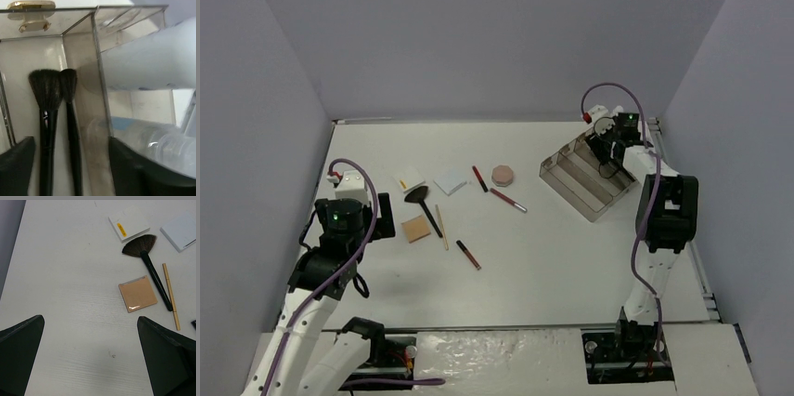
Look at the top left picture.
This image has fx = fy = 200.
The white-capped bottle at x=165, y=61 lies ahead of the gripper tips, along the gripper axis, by 2.5 cm.
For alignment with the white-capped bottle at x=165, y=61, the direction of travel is right.
